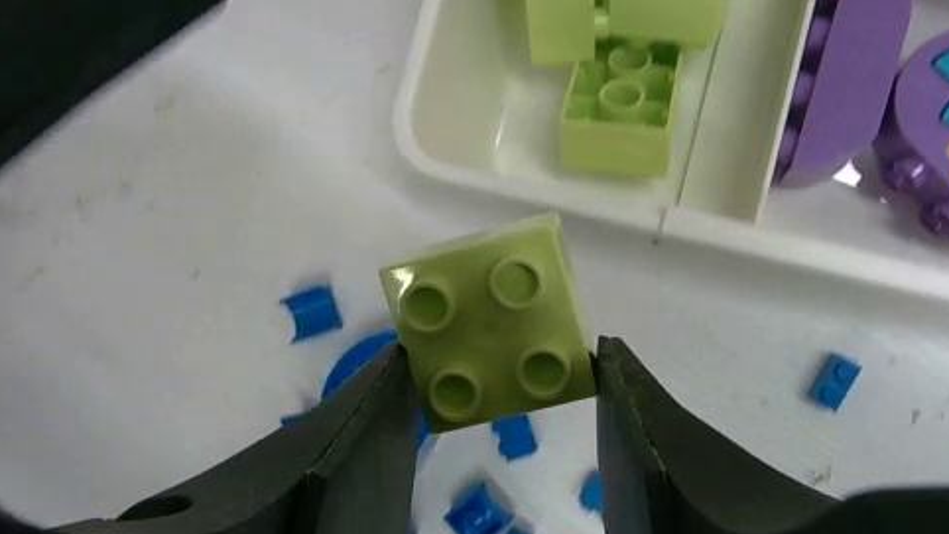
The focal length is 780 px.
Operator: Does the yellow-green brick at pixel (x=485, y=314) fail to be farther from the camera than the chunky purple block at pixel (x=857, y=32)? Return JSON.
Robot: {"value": "yes"}
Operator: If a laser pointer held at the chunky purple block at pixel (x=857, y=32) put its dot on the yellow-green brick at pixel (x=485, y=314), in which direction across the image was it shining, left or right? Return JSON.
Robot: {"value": "left"}
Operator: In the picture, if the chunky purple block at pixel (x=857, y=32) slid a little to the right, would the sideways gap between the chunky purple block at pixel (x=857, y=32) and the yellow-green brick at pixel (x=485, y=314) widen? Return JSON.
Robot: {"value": "yes"}
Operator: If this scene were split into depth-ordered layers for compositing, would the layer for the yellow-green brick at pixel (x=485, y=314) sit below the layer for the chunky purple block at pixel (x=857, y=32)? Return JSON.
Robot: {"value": "no"}
